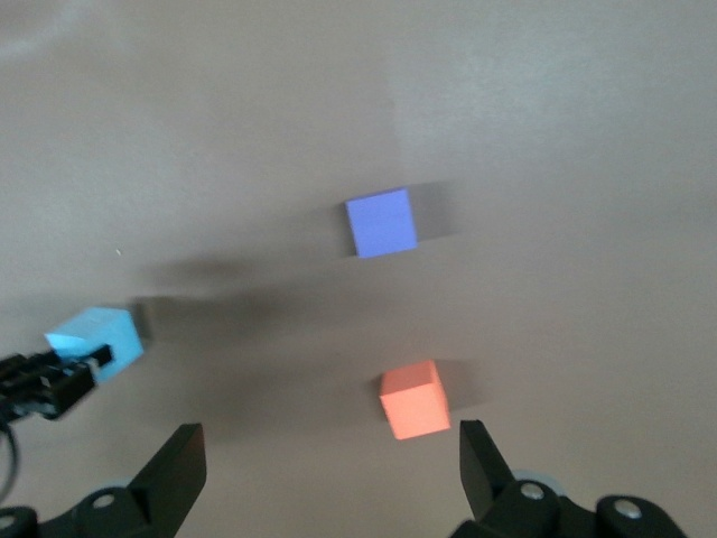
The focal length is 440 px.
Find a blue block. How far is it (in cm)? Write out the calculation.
Position in the image: (98, 327)
Edge pixels: (74, 358), (132, 323)
Span in pixels = √((132 − 74)² + (358 − 323)²) = 68 px
Physical span ≈ 7.9 cm
Depth = focal length × physical span ÷ span in pixels = 440 × 7.9 ÷ 68 = 51.1 cm
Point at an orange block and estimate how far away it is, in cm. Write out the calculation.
Position in the image: (415, 402)
Edge pixels: (404, 366), (423, 434)
Span in pixels = √((423 − 404)² + (434 − 366)²) = 71 px
Physical span ≈ 8.1 cm
Depth = focal length × physical span ÷ span in pixels = 440 × 8.1 ÷ 71 = 50.2 cm
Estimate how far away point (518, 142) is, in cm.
45.5
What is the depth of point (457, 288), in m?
0.505
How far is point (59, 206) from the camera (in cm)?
53.3
